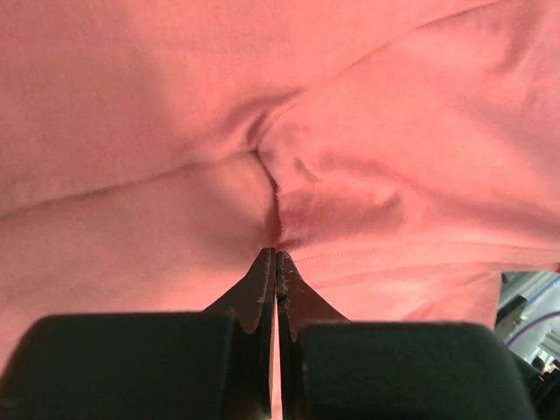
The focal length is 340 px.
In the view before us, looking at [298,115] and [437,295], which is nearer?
[298,115]

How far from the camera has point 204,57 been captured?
0.108m

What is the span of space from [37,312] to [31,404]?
110 millimetres

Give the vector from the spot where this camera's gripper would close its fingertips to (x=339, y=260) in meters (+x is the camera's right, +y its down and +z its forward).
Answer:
(0.031, 0.004, 0.020)

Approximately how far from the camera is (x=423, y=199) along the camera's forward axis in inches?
6.84

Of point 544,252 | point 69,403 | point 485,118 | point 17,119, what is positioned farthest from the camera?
point 544,252

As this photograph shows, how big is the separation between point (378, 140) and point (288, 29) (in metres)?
0.061

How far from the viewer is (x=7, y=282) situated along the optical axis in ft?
0.360

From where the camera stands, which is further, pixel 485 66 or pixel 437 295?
pixel 437 295

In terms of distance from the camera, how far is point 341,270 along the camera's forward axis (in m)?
0.175

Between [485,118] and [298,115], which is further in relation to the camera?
[485,118]

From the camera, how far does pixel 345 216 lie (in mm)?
157

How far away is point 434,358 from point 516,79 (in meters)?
0.203

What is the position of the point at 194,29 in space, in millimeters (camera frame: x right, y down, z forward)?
(-26, -56, 103)

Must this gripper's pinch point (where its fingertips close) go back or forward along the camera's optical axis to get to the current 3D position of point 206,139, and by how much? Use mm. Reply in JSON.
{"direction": "back", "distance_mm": 29}

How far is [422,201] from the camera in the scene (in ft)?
0.569

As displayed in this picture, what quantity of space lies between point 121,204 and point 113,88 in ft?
0.128

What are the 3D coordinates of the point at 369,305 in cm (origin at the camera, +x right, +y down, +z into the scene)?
(5.5, 5.8, 21.2)

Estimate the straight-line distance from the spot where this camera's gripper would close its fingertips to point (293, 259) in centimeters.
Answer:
1.0

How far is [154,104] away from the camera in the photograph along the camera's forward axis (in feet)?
0.353

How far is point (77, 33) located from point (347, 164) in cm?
10.5

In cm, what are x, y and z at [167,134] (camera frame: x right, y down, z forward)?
(-3.8, -2.6, 11.3)

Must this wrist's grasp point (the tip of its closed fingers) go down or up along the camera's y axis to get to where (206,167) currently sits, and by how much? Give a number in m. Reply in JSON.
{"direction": "up", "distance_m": 0.036}

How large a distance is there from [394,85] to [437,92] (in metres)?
0.026

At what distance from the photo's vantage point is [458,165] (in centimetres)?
17.5

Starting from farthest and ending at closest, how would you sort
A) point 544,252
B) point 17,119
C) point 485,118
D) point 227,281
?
point 544,252, point 485,118, point 227,281, point 17,119

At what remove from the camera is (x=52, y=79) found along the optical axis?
0.301 feet
